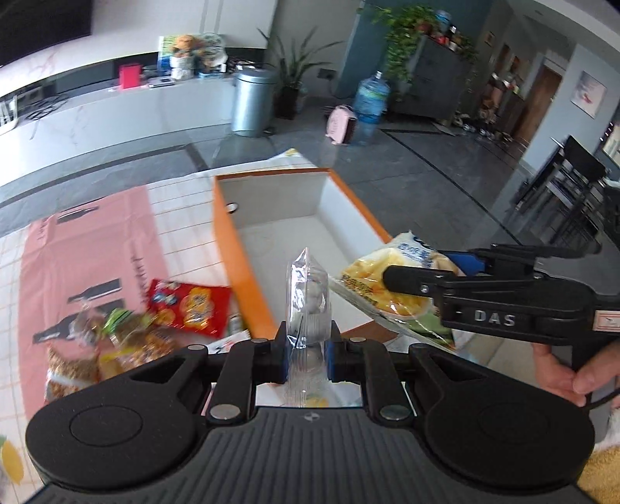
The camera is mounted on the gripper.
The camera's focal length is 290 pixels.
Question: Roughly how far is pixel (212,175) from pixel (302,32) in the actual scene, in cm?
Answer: About 186.0 centimetres apart.

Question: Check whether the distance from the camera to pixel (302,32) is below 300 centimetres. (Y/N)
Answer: Y

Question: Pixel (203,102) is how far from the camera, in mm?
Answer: Roughly 1500 millimetres from the viewpoint.

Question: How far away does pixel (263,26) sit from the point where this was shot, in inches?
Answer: Close to 58.8 inches.

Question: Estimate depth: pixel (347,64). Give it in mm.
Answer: Roughly 2125 millimetres from the viewpoint.

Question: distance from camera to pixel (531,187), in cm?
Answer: Approximately 202.5 centimetres.

